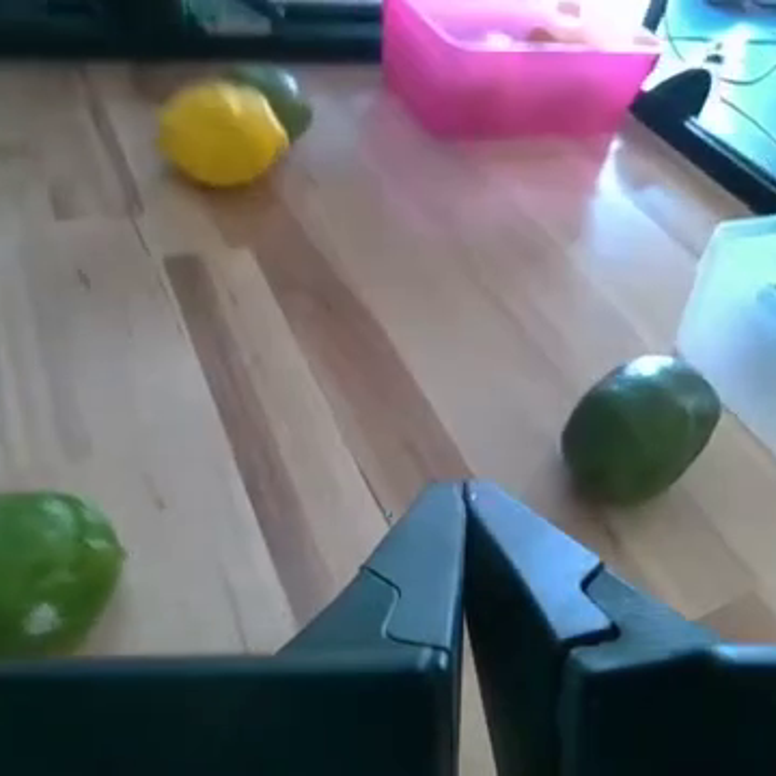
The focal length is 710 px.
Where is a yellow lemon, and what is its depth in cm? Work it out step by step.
Position in the image: (223, 136)
Edge pixels: (180, 92), (262, 174)
Apparent size = √((262 − 180)² + (174 − 92)²) = 116 px
Physical size ≈ 6.0 cm
Depth = focal length × physical size / apparent size = 710 × 6.0 / 116 = 36.7 cm
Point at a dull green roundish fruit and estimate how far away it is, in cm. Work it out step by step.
Position in the image: (270, 78)
Edge pixels: (246, 65), (308, 125)
Apparent size = √((308 − 246)² + (125 − 65)²) = 86 px
Physical size ≈ 4.9 cm
Depth = focal length × physical size / apparent size = 710 × 4.9 / 86 = 40.5 cm
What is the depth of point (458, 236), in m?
0.408
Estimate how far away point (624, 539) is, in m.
0.278
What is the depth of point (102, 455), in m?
0.258
